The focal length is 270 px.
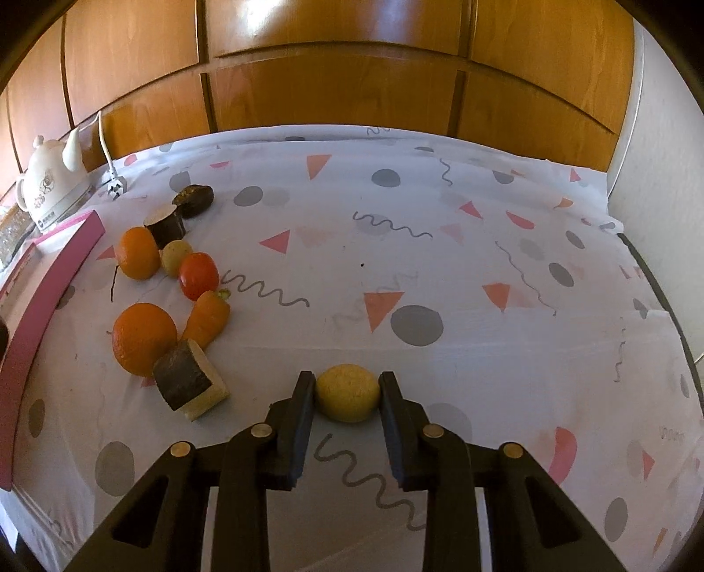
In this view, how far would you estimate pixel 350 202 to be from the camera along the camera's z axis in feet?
0.766

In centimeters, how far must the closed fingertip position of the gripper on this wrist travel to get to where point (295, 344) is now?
3.4

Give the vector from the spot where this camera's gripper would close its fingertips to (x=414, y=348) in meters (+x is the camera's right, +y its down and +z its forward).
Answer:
(0.036, -0.014, 0.011)

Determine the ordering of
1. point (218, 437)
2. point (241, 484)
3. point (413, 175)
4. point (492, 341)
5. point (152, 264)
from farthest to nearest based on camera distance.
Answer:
point (413, 175)
point (152, 264)
point (492, 341)
point (218, 437)
point (241, 484)

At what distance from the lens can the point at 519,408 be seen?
0.114 meters

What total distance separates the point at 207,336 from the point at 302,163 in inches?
7.87

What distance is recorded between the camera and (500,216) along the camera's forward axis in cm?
23.4

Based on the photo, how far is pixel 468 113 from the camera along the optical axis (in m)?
0.310

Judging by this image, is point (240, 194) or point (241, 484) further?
point (240, 194)

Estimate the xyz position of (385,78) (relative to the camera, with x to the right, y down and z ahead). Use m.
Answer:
(0.058, -0.332, 0.285)

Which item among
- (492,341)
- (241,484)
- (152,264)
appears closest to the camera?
(241,484)

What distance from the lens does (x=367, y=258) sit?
186 millimetres

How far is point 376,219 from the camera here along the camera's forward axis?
217 millimetres

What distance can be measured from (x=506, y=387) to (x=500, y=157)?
0.381 metres

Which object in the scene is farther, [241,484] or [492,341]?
[492,341]

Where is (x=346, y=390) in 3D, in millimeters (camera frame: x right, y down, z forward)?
(1, 34, 106)

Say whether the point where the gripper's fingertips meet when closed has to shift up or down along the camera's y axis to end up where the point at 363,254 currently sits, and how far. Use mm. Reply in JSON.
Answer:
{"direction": "up", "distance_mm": 73}

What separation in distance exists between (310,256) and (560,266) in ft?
0.749

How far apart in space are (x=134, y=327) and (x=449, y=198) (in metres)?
0.280

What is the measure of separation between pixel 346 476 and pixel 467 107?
47.3 cm

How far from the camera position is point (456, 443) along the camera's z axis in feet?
0.228

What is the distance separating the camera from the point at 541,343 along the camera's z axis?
14.1cm

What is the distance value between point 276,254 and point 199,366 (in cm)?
11.0

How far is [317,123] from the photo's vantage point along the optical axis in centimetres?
34.6

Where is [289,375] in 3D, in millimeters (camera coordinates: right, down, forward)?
(-27, 34, 129)

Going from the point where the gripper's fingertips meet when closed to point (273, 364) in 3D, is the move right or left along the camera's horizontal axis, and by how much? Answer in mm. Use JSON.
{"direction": "left", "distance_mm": 37}

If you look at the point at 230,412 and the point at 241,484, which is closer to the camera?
the point at 241,484
